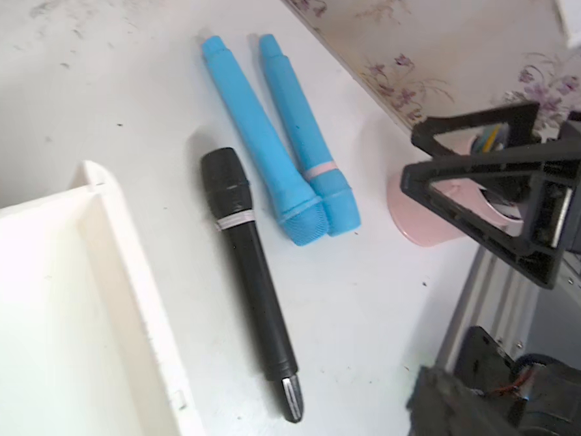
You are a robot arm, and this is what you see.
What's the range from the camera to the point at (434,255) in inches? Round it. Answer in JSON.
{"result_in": 23}

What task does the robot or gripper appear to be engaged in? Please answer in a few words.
Apparently sorting or picking up microphones

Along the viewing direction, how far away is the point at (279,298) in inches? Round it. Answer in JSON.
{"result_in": 18}

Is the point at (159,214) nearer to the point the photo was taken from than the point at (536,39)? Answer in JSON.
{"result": true}

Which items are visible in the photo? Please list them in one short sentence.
Two blue microphones, a black microphone, a white bin, a pink container and a black gripper are visible.

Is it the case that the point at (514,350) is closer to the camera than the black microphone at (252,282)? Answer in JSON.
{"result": false}

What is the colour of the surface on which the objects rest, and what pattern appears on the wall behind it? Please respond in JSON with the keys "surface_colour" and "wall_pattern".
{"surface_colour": "white", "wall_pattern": "floral"}

